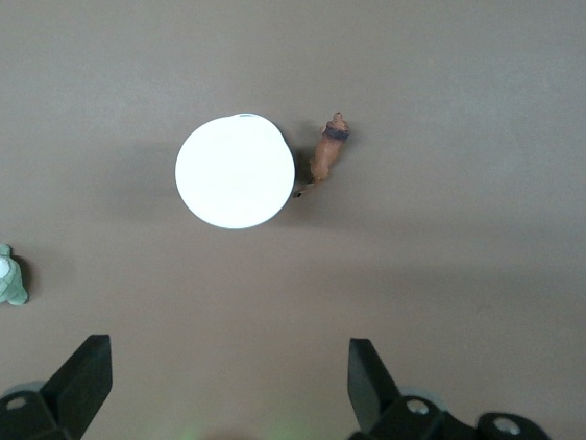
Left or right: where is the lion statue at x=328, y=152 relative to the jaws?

Right

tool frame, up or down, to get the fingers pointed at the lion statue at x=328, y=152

Up

